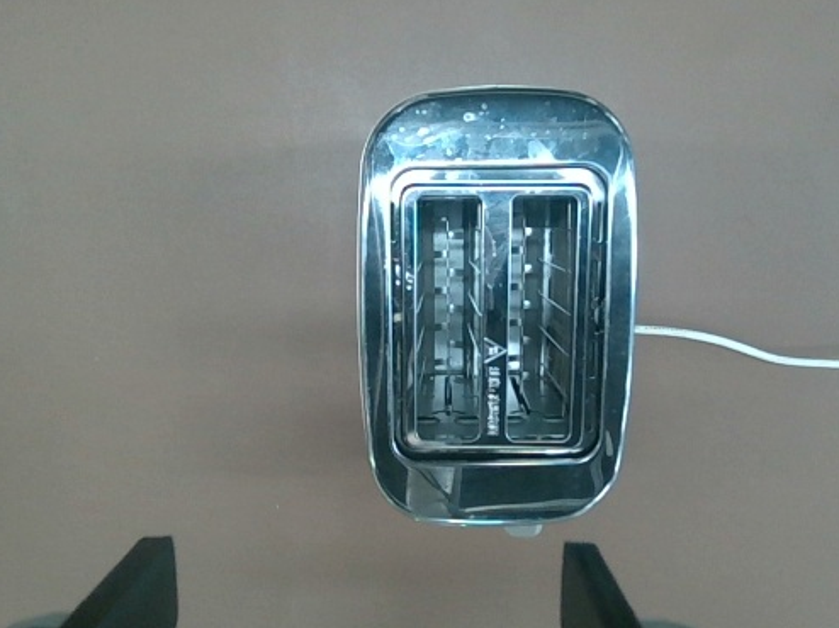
offset fingertips→the toaster seen at [495, 331], gripper frame, all three axes
Answer in cm.
=> Right: 5.5 cm, up: 2.9 cm and forward: 20.6 cm.
